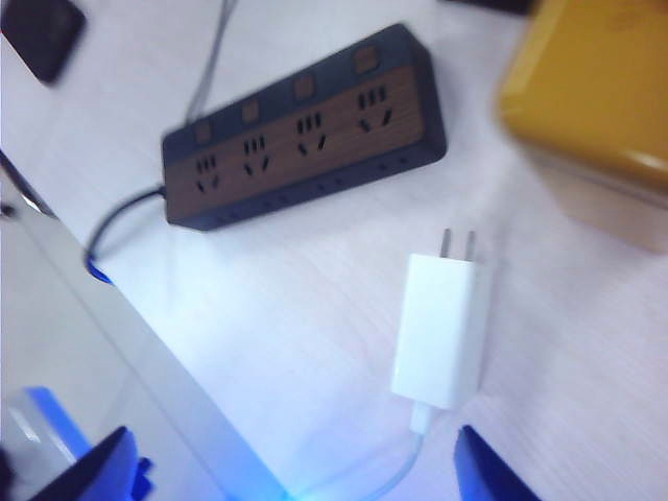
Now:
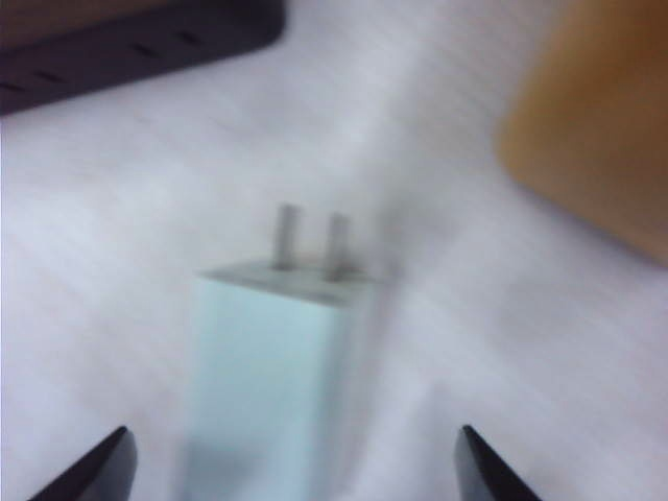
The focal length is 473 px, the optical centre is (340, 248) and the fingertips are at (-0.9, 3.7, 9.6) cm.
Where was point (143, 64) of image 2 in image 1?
[382, 172]
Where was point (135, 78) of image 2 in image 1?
[376, 179]
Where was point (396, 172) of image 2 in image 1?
[503, 213]
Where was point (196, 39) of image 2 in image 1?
[406, 160]
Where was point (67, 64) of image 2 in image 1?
[349, 175]
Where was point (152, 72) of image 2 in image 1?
[384, 176]
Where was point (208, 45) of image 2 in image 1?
[410, 162]
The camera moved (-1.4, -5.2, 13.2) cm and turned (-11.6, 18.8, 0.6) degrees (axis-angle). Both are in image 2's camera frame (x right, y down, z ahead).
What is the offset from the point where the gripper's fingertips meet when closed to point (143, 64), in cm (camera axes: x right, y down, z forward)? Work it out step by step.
Same point in image 1: (382, 172)
Lens distortion: small
Without the rotation = (382, 172) rotated by (11.6, -18.8, -0.6) degrees = (220, 65)
Disparity in x = 220 - 143 = 77 px
Pixels from centre = 220 - 340 = -120 px
Depth = (focal length * move right - pixels from centre * move ahead) / disparity = (473 * (-1.4) - (-120) * 13.2) / 77 = (-662.2 - (-1584)) / 77 = 921.8 / 77 = 12.0 cm
Right of the camera = (x - centre x) * depth / focal length = (143 - 340) * 12.0 / 473 = -5.0 cm
Down from the camera = (y - centre y) * depth / focal length = (64 - 248) * 12.0 / 473 = -4.7 cm
From the fingertips = (right, down, depth) - fingertips = (-5.0, -4.7, 12.0) - (-0.9, 3.7, 9.6) = (-4.1, -8.4, 2.4) cm
If I closed now, would that point be between the fingertips? no
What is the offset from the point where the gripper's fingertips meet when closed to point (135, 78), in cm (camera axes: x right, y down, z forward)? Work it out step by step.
Same point in image 1: (376, 179)
Lens distortion: small
Without the rotation = (376, 179) rotated by (11.6, -18.8, -0.6) degrees = (214, 73)
Disparity in x = 214 - 135 = 79 px
Pixels from centre = 214 - 340 = -126 px
Depth = (focal length * move right - pixels from centre * move ahead) / disparity = (473 * (-1.4) - (-126) * 13.2) / 79 = (-662.2 - (-1663.2)) / 79 = 1001 / 79 = 12.7 cm
Right of the camera = (x - centre x) * depth / focal length = (135 - 340) * 12.7 / 473 = -5.5 cm
Down from the camera = (y - centre y) * depth / focal length = (78 - 248) * 12.7 / 473 = -4.6 cm
From the fingertips = (right, down, depth) - fingertips = (-5.5, -4.6, 12.7) - (-0.9, 3.7, 9.6) = (-4.6, -8.3, 3.1) cm
If I closed now, would that point be between the fingertips? no
